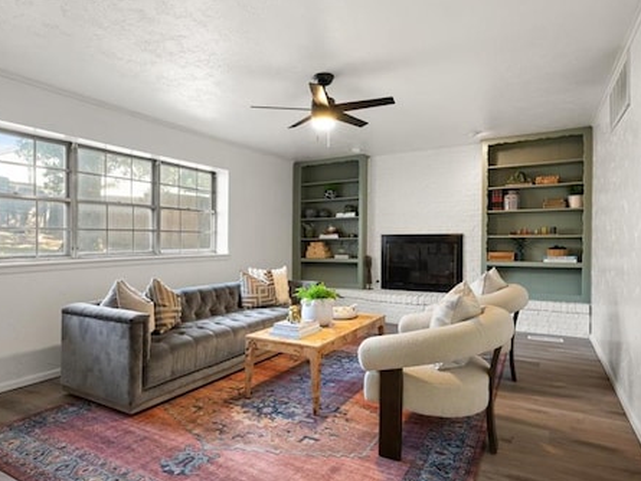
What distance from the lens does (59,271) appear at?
364 cm

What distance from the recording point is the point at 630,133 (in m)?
2.71

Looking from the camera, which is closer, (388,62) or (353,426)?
(353,426)

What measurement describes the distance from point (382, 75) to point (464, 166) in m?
2.93

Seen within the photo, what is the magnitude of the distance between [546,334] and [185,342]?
4.30m

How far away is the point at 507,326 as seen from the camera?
2239 mm

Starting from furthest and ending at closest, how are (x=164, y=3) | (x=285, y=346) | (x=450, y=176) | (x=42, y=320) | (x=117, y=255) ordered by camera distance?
(x=450, y=176) > (x=117, y=255) > (x=42, y=320) > (x=285, y=346) > (x=164, y=3)

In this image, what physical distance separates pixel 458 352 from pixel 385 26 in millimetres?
2028

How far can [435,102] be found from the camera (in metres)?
3.96

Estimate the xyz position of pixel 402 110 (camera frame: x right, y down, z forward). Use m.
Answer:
(0.87, -1.38, 4.18)

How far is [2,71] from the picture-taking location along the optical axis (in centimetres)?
319

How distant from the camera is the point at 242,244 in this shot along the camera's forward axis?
19.0 feet

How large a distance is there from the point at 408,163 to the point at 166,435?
5006mm

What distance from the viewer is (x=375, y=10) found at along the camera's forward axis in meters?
2.36

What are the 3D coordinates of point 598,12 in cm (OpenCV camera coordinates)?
(168, -137, 237)

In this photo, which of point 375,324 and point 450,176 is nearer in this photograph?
point 375,324

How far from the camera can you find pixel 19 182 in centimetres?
351

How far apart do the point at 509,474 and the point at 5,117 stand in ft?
14.3

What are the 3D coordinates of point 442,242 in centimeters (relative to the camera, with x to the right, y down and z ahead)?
(182, 3, 584)

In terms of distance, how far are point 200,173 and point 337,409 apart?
377 cm

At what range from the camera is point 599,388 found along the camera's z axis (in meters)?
3.18

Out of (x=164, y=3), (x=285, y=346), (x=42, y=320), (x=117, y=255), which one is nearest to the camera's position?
(x=164, y=3)

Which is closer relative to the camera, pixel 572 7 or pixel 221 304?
pixel 572 7
